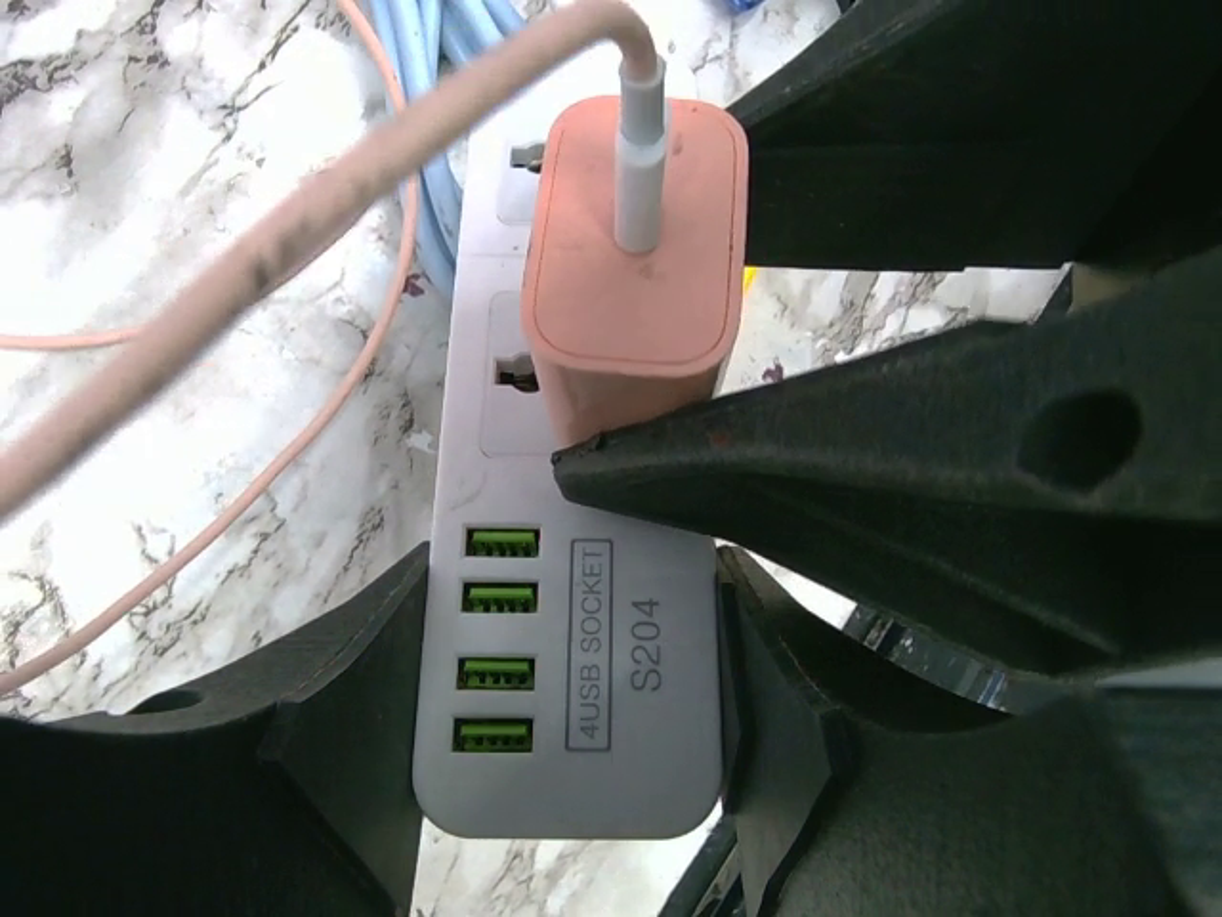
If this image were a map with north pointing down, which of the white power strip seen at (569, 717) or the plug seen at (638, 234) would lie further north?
the white power strip

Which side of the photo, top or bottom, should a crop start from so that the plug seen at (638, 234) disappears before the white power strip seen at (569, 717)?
top

